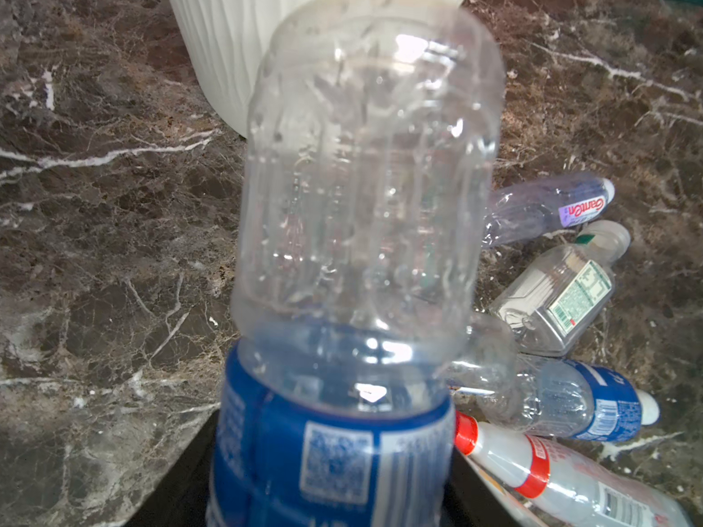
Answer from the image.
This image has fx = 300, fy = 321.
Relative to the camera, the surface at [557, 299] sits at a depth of 29 centimeters.
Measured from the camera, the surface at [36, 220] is 23 centimeters away.
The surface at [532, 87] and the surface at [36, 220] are 57 centimeters apart.
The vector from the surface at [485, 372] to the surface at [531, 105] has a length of 34 centimeters.
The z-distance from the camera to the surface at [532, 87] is 42 centimeters.
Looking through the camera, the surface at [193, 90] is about 29 centimeters away.
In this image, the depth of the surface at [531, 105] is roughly 41 centimeters.
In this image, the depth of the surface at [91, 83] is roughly 26 centimeters.
